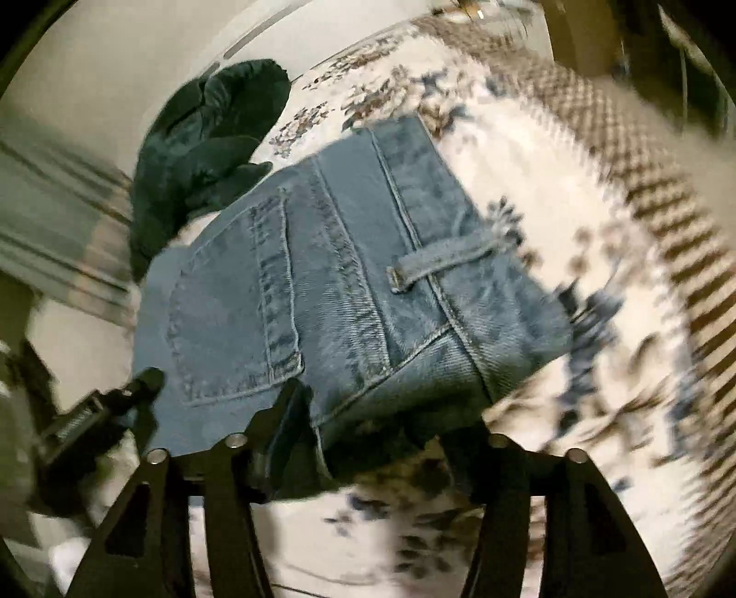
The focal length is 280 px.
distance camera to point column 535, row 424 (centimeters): 27
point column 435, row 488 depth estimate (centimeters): 30
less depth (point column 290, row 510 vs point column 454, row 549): point column 454, row 549
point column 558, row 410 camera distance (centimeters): 26
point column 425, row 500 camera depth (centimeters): 30
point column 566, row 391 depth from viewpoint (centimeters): 26
